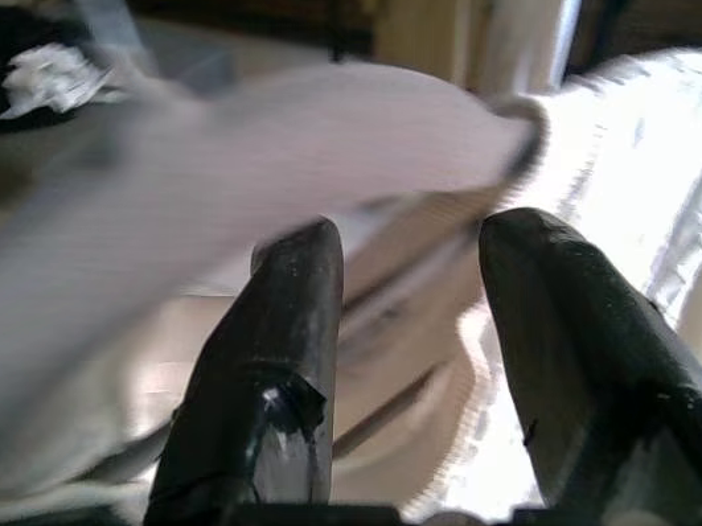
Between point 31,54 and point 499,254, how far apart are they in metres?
0.941

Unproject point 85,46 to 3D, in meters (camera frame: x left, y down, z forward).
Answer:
(0.440, -0.358, 0.852)

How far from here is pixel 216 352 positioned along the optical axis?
0.064 m

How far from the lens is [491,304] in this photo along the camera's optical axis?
0.098 meters

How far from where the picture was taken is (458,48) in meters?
0.806

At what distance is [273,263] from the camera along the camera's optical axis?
0.075 metres

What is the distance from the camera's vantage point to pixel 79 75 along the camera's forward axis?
2.726 feet

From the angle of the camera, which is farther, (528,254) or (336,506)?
(528,254)

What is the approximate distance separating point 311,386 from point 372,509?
0.046ft

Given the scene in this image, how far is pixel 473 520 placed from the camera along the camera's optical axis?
0.051 m

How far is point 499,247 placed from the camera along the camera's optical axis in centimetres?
9.1

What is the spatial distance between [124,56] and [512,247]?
3.163 feet

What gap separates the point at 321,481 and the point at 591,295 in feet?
0.134

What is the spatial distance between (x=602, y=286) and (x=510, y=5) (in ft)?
2.692

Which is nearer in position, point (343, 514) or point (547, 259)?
point (343, 514)

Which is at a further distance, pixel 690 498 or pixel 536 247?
pixel 536 247

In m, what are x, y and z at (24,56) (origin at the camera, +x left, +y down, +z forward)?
(0.510, -0.323, 0.799)

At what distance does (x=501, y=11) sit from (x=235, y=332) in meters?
0.853

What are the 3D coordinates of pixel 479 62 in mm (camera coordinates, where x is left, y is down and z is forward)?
(-203, -318, 843)

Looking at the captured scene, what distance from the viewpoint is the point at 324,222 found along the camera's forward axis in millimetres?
87

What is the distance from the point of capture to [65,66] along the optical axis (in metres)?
0.817
